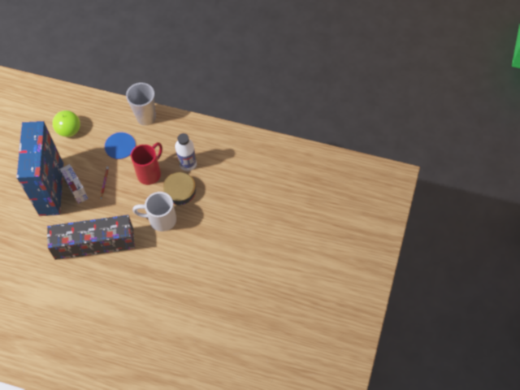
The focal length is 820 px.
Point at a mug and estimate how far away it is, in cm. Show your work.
Position in the image: (158, 211)
Edge pixels: (147, 198), (169, 229)
Size in pixels = √((169 − 147)² + (229 − 198)²) = 38 px
True size ≈ 10.0 cm
Distance = focal length × true size / size in pixels = 820 × 10.0 / 38 = 215.8 cm
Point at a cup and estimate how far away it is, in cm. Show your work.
Position in the image: (142, 102)
Edge pixels: (135, 84), (153, 122)
Size in pixels = √((153 − 135)² + (122 − 84)²) = 42 px
True size ≈ 11.9 cm
Distance = focal length × true size / size in pixels = 820 × 11.9 / 42 = 232.3 cm
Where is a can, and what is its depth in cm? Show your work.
Position in the image: (179, 188)
Edge pixels: (170, 174), (190, 200)
Size in pixels = √((190 − 170)² + (200 − 174)²) = 33 px
True size ≈ 9.0 cm
Distance = focal length × true size / size in pixels = 820 × 9.0 / 33 = 223.6 cm
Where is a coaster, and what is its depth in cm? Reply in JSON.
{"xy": [119, 145], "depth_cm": 226.1}
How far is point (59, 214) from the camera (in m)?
2.16
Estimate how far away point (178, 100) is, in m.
3.07
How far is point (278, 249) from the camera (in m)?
2.11
